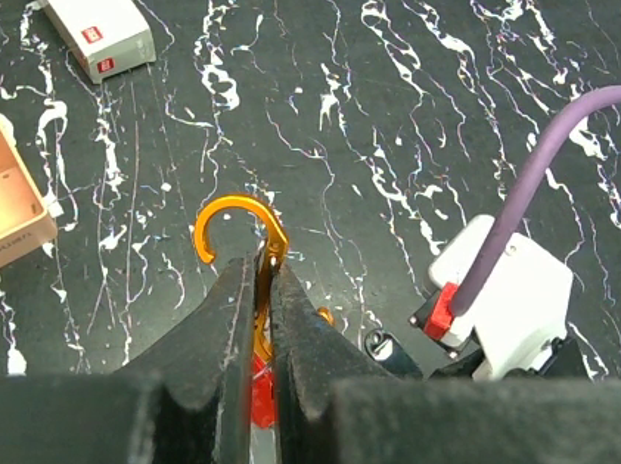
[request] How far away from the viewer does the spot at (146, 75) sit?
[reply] Roughly 43.6 cm from the viewpoint.
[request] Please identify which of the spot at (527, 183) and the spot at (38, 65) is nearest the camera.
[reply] The spot at (527, 183) is closer.
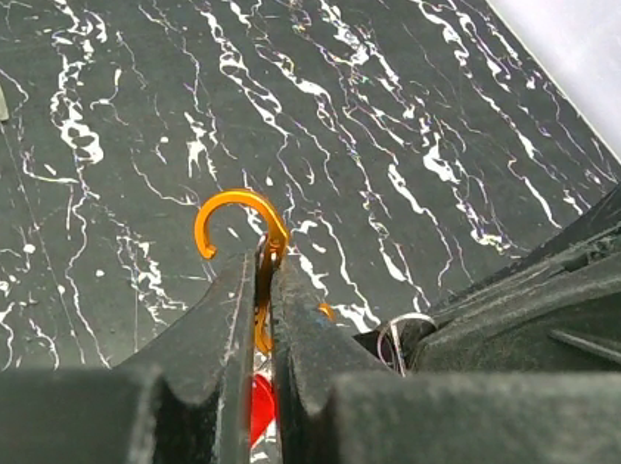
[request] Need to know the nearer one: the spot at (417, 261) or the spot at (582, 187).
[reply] Going with the spot at (417, 261).
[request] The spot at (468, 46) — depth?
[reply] I'd say 66.3 cm.
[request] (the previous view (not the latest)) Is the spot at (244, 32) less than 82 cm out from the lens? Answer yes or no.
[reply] Yes
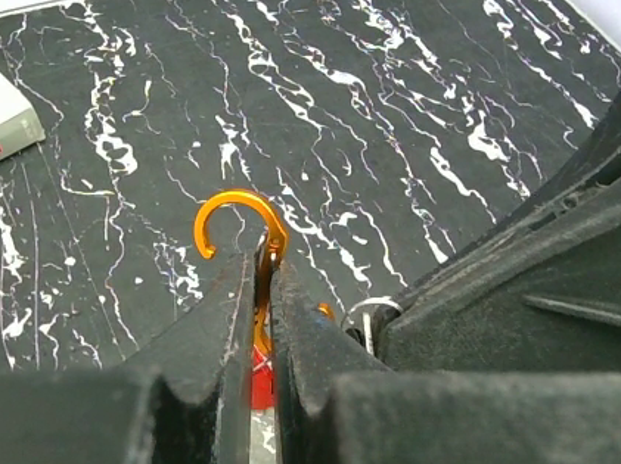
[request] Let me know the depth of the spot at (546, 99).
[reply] Maybe 56.9 cm.
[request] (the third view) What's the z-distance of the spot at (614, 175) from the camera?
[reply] It's 14.7 cm away.
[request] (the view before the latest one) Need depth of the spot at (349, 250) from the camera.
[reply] About 46.6 cm from the camera.
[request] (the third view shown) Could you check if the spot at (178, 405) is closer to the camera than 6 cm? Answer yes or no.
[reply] Yes
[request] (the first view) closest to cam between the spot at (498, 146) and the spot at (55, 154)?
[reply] Looks like the spot at (55, 154).
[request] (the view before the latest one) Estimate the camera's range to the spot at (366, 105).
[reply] I'd say 55.3 cm.
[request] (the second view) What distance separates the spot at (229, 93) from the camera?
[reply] It's about 49.9 cm away.
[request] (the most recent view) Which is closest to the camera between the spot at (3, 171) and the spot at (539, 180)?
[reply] Going with the spot at (3, 171).
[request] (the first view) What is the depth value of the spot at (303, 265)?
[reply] It's about 41.5 cm away.
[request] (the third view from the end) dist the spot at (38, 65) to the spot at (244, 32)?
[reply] I'd say 16.4 cm.
